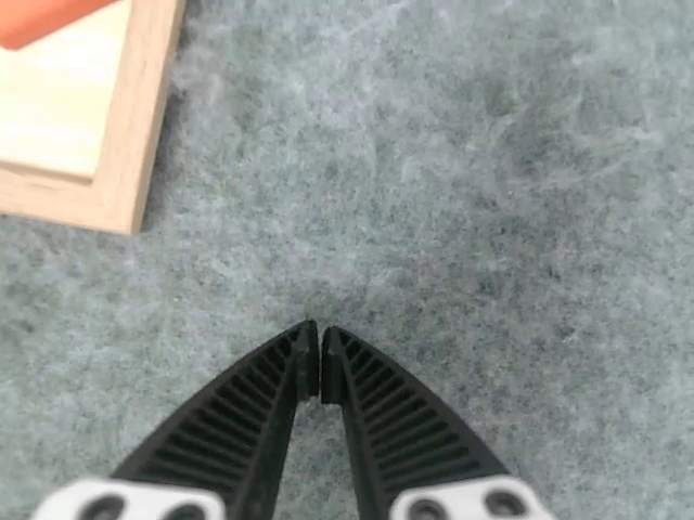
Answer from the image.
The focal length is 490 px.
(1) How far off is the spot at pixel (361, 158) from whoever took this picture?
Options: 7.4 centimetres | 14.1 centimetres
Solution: 14.1 centimetres
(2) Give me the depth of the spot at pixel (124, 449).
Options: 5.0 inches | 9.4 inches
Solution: 5.0 inches
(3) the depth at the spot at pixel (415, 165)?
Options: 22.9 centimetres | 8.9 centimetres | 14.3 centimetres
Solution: 14.3 centimetres
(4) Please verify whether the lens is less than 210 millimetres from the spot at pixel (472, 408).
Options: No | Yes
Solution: Yes
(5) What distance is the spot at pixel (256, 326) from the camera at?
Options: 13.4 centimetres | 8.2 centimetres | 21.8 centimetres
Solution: 13.4 centimetres
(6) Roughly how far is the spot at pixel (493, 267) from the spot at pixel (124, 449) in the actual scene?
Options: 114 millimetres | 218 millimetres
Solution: 114 millimetres
